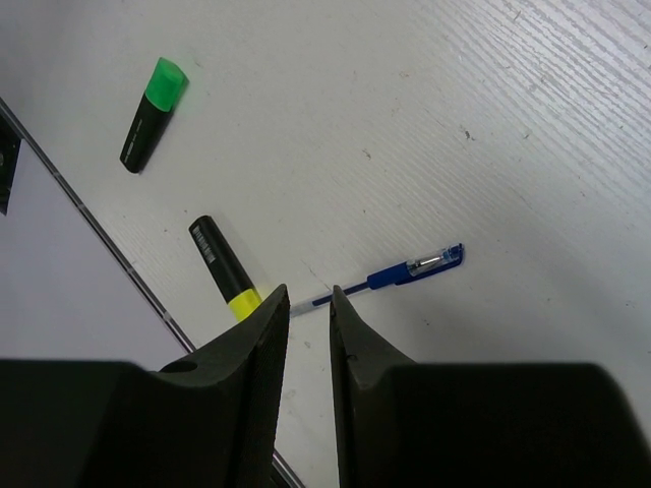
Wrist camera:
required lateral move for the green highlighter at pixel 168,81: left
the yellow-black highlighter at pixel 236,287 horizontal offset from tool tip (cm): left: 6.6
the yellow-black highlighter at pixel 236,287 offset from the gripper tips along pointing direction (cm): 9.6
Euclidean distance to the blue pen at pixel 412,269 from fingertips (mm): 118
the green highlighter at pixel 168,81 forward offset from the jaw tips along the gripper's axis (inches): 8.5
